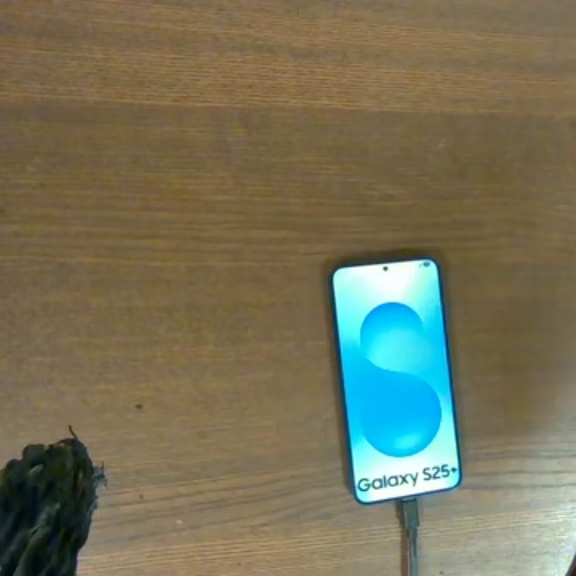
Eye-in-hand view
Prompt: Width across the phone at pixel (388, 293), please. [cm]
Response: Probably around 7.4 centimeters.

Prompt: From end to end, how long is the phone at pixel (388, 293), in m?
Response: I'd guess 0.157 meters.

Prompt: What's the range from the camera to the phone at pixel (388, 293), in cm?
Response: It's 34.7 centimeters away.

